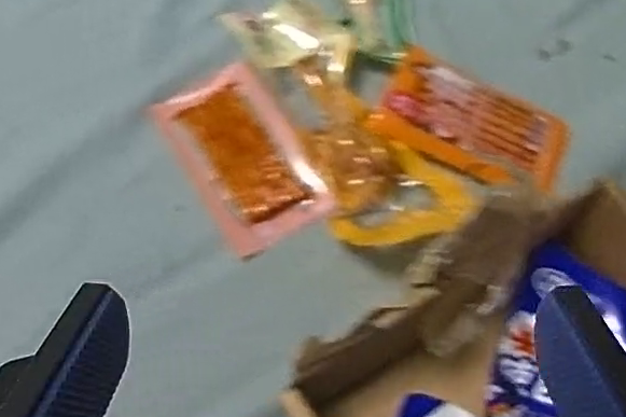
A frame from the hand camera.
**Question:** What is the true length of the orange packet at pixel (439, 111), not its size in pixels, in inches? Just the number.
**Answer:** 4.3

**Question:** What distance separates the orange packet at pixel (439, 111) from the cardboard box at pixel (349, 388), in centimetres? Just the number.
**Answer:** 16.1

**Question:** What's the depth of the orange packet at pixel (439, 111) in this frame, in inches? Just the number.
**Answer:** 14.8

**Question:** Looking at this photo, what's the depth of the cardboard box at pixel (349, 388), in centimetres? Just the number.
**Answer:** 30.5

